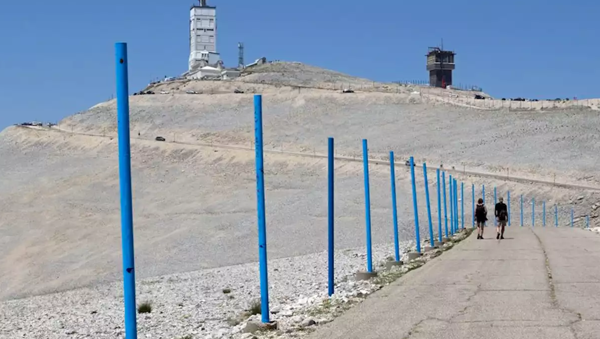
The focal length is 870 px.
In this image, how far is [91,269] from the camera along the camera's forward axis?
1684 inches

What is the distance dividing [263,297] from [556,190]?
54.5 m

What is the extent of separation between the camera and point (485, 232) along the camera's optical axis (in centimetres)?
3782

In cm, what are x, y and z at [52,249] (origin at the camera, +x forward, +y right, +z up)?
(5350, -1531, -495)

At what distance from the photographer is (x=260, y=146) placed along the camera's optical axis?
12398 mm

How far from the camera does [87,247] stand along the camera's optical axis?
52498 millimetres

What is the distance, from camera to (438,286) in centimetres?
1488

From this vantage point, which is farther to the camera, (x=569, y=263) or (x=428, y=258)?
(x=428, y=258)

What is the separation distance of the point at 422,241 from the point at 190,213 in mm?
30929

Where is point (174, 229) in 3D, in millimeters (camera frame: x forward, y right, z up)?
(56843, -8216, -3945)

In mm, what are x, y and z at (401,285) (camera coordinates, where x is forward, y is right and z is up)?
(15611, 1834, -2099)

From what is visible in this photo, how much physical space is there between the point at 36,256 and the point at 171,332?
3666 cm

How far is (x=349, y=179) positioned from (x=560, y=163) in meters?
18.8

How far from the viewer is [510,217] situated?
200 ft

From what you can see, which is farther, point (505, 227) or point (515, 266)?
point (505, 227)

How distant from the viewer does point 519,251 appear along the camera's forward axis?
79.3 feet

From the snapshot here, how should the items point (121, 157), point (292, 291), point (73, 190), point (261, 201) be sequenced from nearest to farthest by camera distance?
point (121, 157) → point (261, 201) → point (292, 291) → point (73, 190)

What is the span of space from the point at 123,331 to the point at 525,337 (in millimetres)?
11235

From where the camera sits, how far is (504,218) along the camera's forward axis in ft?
100

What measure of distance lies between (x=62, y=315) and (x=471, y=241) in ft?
47.7

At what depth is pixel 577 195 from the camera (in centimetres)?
6129

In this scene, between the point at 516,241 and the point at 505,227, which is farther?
the point at 505,227

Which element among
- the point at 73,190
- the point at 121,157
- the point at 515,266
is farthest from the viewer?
the point at 73,190
